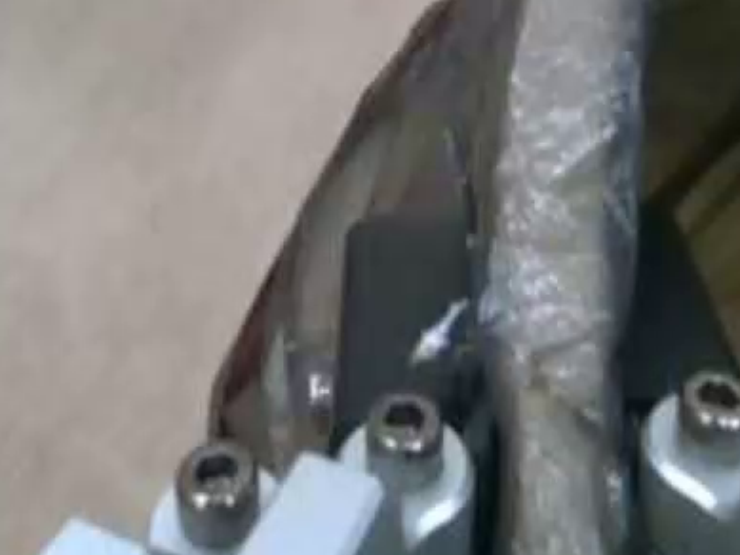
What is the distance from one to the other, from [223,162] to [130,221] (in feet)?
0.227

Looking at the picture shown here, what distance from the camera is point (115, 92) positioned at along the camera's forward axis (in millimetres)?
574

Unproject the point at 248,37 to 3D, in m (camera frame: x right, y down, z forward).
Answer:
(-0.082, -0.123, 0.633)

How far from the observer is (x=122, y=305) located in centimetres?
50.2

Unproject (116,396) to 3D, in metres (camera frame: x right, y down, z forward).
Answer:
(-0.126, 0.044, 0.475)

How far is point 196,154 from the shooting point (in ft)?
1.861

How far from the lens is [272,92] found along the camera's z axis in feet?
2.012

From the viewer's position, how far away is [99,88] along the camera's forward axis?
1.868ft

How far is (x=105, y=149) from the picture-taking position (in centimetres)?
54.9

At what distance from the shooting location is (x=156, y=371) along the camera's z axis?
19.25 inches

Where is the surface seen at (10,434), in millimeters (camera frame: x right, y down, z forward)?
(-170, 55, 449)

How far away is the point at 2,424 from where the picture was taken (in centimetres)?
45.0

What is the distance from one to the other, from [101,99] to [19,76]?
0.158 feet

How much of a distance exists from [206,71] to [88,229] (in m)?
0.128

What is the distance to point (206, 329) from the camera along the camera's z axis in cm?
51.0
